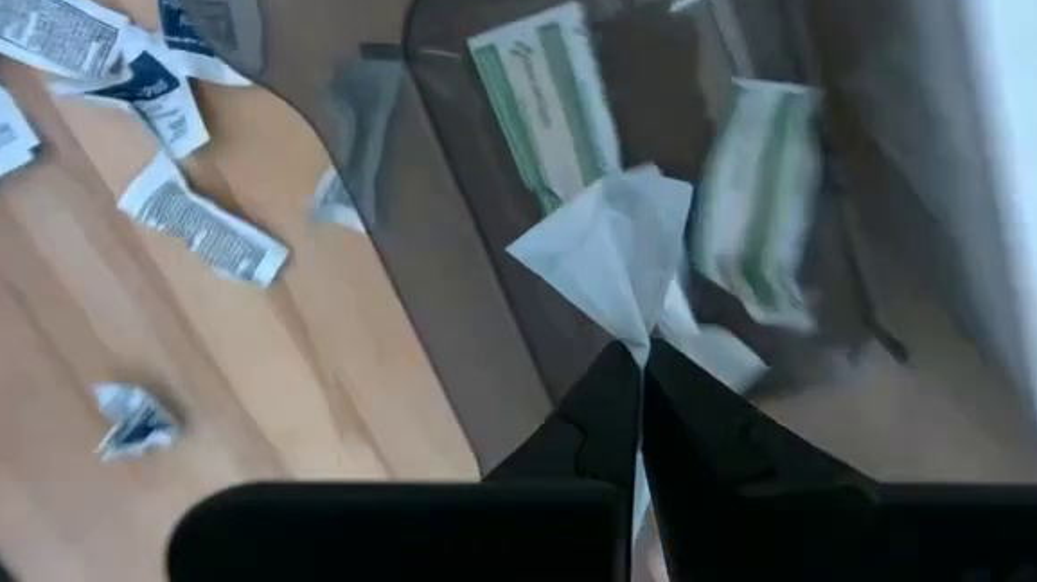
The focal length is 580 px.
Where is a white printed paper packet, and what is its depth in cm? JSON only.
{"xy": [196, 61], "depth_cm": 19.8}
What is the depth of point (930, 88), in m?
0.17
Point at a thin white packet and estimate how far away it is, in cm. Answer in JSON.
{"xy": [60, 33], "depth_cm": 19.7}
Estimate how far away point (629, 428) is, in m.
0.07
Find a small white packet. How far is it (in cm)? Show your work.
Pixel: (236, 248)
Edges: (137, 178), (271, 281)
Size in pixels = sqrt((271 - 137)**2 + (281 - 178)**2) = 169 px
Physical size ~ 6.0 cm
Depth = focal length * physical size / size in pixels = 580 * 6.0 / 169 = 20.6 cm
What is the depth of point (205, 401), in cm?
24.9
